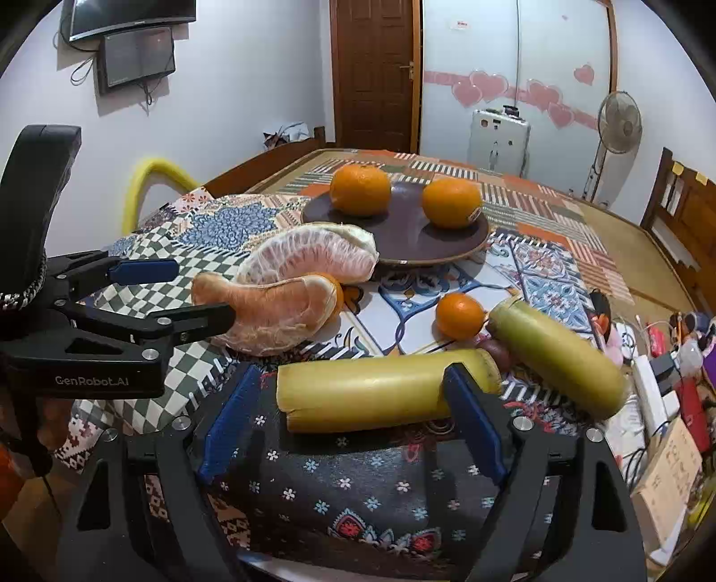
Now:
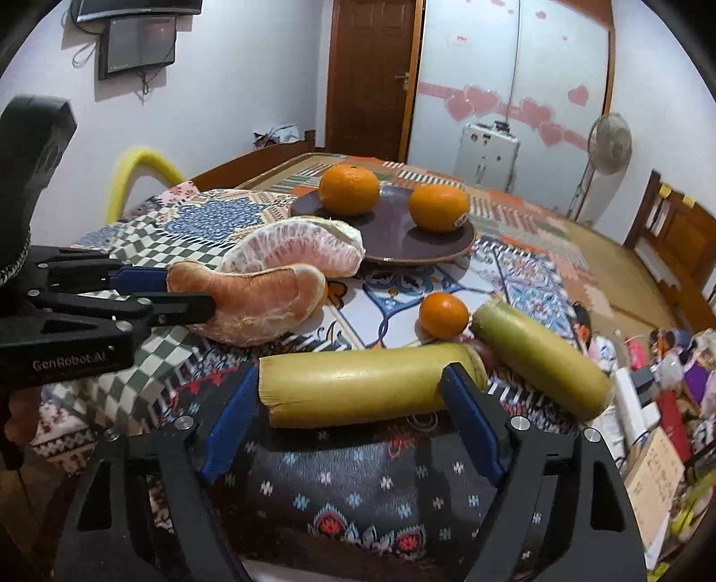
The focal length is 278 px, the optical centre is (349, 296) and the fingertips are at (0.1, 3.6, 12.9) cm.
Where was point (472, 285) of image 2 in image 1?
[489, 282]
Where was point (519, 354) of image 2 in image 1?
[533, 354]
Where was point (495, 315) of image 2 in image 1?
[510, 315]
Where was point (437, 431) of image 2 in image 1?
[455, 434]
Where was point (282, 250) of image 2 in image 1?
[295, 259]
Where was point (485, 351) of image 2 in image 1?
[502, 351]
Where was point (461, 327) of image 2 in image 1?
[477, 329]
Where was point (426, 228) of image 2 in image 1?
[439, 224]
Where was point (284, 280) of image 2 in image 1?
[296, 292]
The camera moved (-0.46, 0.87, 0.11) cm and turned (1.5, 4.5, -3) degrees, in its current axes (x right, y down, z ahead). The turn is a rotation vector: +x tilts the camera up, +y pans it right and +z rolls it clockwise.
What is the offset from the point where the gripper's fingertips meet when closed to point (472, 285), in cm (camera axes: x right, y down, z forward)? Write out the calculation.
Same point in image 1: (489, 282)
Lens distortion: too large to triangulate
Estimated depth ≈ 23.1 cm
Right of the camera ≈ 11.0 cm
Down from the camera ≈ -1.0 cm
Offset = (right, down, depth) - fingertips = (11.0, -1.0, 23.1) - (0.1, 3.6, 12.9) = (10.9, -4.6, 10.2) cm
Between the fingers? no
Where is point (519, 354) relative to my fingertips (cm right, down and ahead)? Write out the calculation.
Same point in image 1: (533, 354)
Lens distortion: too large to triangulate
Estimated depth ≈ 14.0 cm
Right of the camera ≈ 10.1 cm
Down from the camera ≈ 3.4 cm
Offset = (right, down, depth) - fingertips = (10.1, 3.4, 14.0) - (0.1, 3.6, 12.9) = (10.0, -0.2, 1.1) cm
Between the fingers? no
